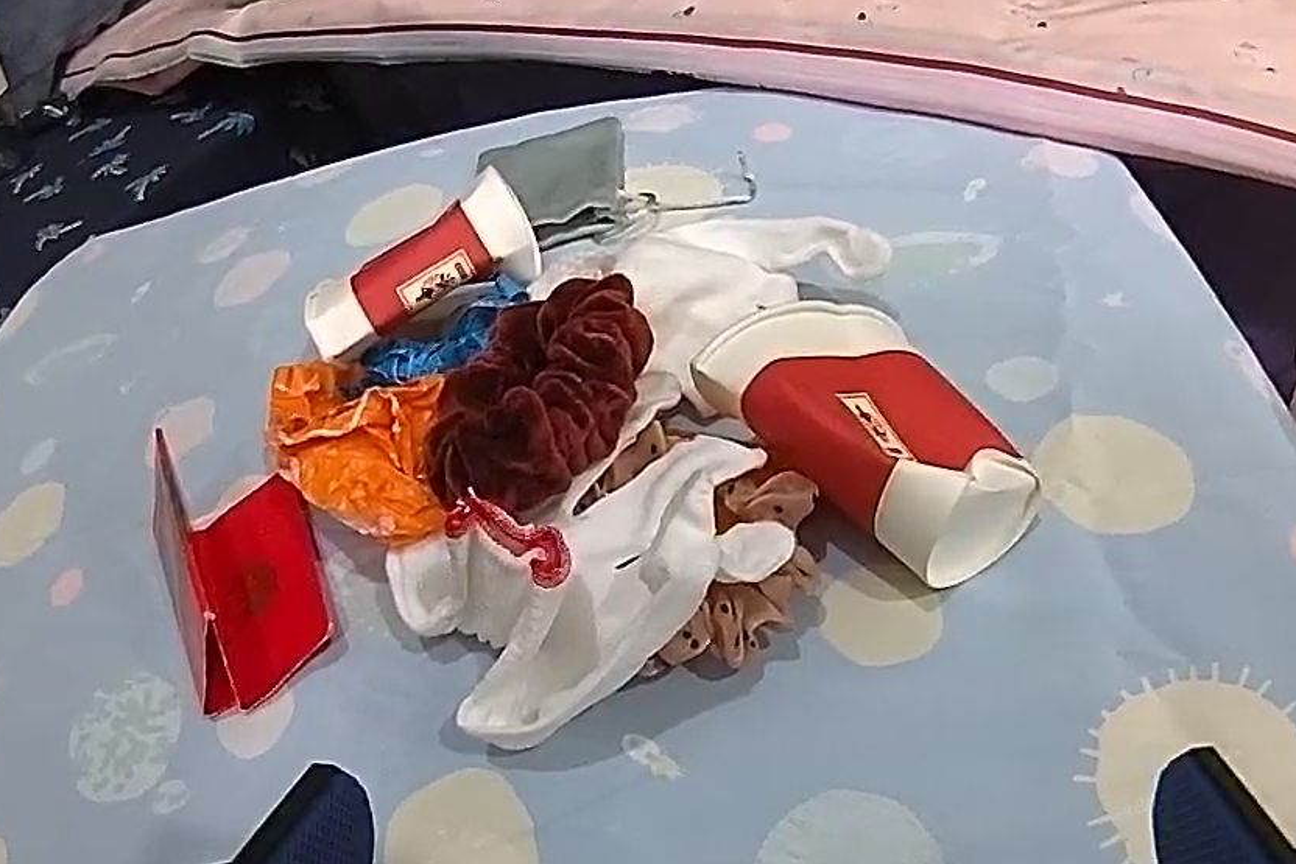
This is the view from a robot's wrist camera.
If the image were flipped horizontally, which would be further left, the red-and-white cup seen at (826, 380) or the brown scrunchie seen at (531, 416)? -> The red-and-white cup
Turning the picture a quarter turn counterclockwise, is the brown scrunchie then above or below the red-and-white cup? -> Below
